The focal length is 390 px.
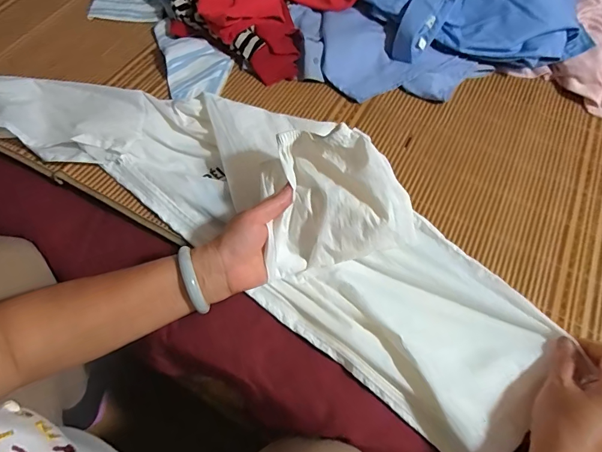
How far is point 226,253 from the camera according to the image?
397 millimetres

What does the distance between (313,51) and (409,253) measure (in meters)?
0.369

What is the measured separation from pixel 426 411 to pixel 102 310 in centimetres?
33.1

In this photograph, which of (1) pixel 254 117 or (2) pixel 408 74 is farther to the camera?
(2) pixel 408 74

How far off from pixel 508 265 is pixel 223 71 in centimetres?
50.0

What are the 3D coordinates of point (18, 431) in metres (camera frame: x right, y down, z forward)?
(-0.200, 0.145, 0.256)

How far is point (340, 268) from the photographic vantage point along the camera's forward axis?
0.467m

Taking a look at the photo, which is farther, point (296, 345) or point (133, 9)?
point (133, 9)

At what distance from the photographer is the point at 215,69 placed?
2.016ft

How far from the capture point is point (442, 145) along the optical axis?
0.610 meters

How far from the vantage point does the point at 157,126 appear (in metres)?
0.533

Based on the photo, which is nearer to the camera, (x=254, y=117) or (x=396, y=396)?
(x=396, y=396)

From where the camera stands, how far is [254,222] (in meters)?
0.405

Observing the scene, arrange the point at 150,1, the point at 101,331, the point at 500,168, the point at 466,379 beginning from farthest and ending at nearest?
the point at 150,1 → the point at 500,168 → the point at 466,379 → the point at 101,331

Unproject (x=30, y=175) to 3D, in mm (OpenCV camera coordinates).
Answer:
(-422, -79, 560)

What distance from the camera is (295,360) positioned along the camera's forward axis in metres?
0.424

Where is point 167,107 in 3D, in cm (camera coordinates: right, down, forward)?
(-19.8, -17.3, 54.7)

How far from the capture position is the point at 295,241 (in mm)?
442

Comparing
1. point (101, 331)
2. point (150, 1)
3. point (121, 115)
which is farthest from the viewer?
point (150, 1)

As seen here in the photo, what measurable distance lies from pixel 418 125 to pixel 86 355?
54.4cm

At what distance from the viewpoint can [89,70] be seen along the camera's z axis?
0.600 meters

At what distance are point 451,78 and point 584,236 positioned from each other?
1.015 feet

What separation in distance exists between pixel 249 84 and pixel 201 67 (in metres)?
0.083
